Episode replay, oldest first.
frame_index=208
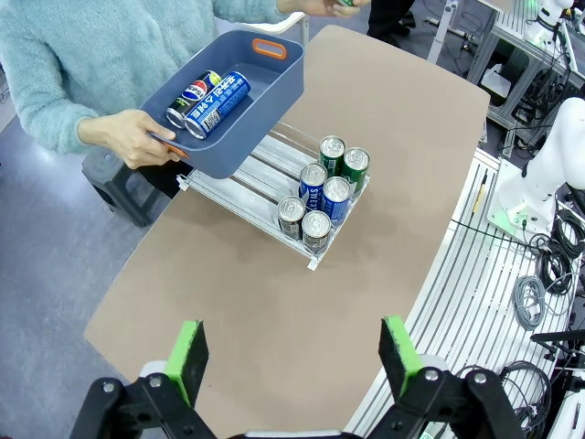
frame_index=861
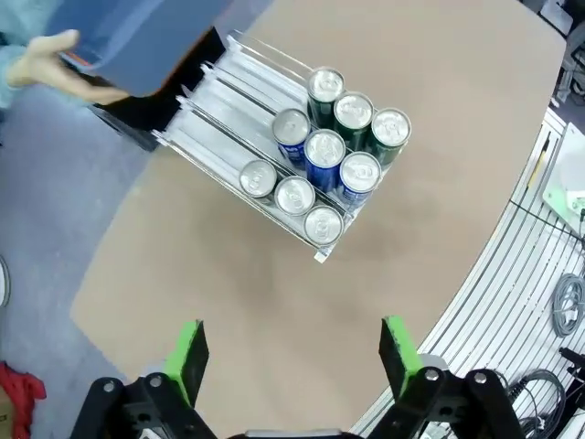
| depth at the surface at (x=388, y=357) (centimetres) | 13 |
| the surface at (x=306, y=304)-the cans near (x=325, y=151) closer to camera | cans near (x=325, y=151) |
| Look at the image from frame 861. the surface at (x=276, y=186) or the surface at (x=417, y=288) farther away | surface at (x=417, y=288) |
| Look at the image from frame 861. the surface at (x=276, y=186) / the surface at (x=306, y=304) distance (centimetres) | 21 |
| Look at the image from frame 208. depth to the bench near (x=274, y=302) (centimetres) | 66 |
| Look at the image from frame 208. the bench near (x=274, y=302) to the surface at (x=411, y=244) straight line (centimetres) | 32 |
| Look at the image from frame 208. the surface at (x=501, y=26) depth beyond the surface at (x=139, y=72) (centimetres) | 65 |
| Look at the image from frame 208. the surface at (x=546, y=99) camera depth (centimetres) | 166 |
